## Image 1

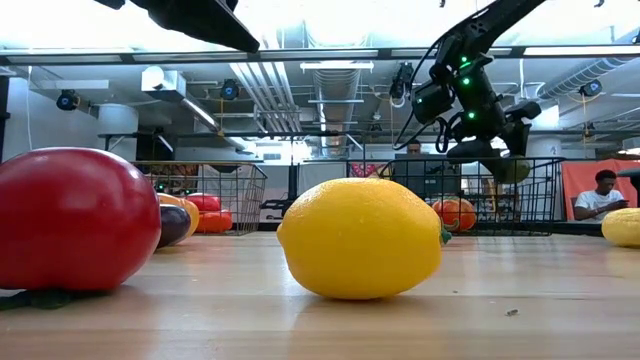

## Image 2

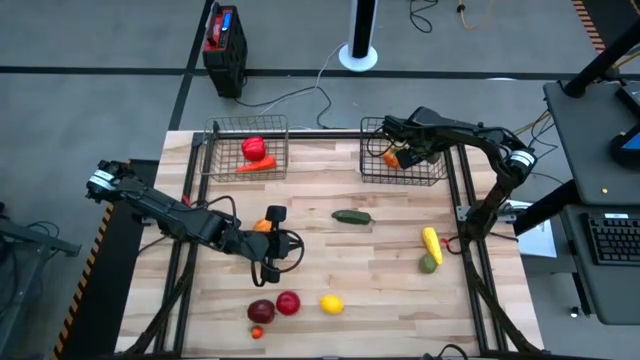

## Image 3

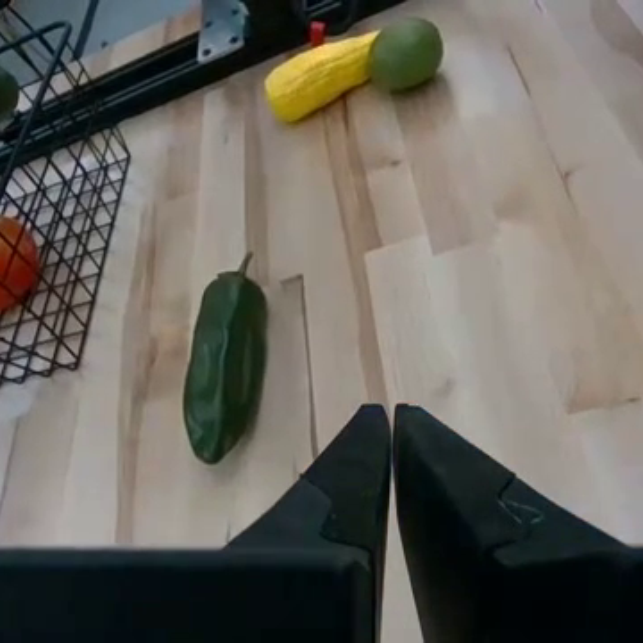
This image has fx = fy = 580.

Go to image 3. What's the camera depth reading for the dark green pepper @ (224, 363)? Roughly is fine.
~13 inches
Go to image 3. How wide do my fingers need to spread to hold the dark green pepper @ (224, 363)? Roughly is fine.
~2 inches
